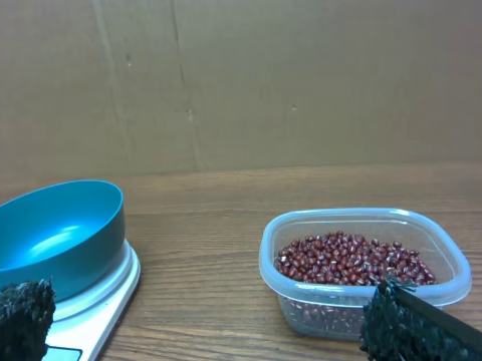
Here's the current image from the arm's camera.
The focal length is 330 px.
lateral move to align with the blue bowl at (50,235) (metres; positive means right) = -0.208
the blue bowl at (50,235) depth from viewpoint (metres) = 0.408
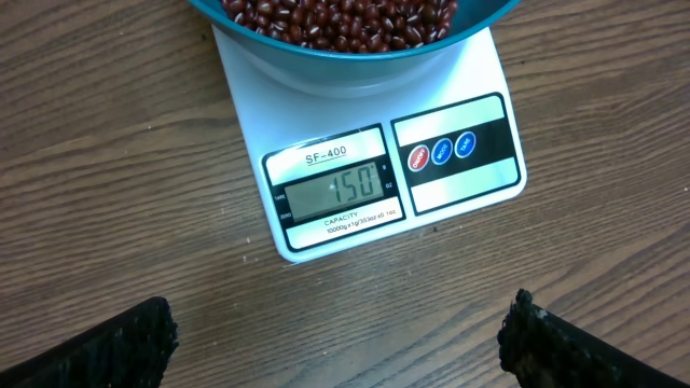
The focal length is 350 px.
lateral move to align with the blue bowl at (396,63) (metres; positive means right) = 0.018
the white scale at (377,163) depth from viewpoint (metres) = 0.196
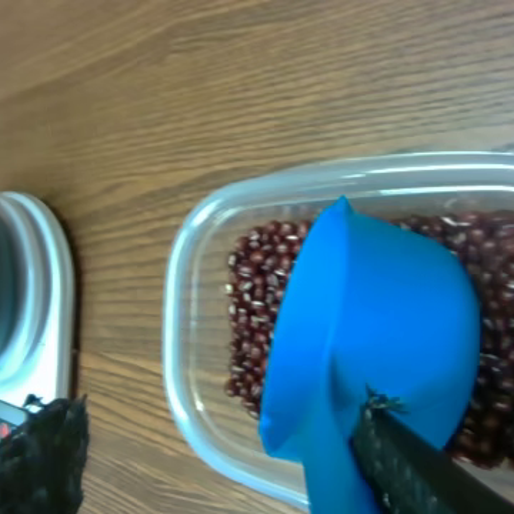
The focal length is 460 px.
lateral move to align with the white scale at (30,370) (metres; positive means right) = -0.141
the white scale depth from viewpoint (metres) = 0.331
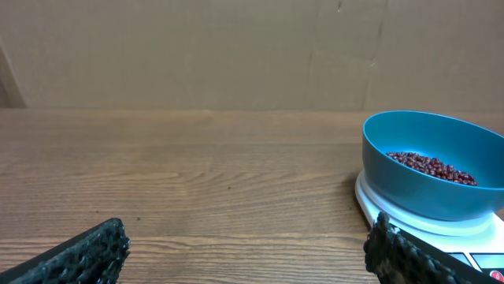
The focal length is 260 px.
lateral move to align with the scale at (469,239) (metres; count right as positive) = 0.233
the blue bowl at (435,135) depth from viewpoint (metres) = 0.357
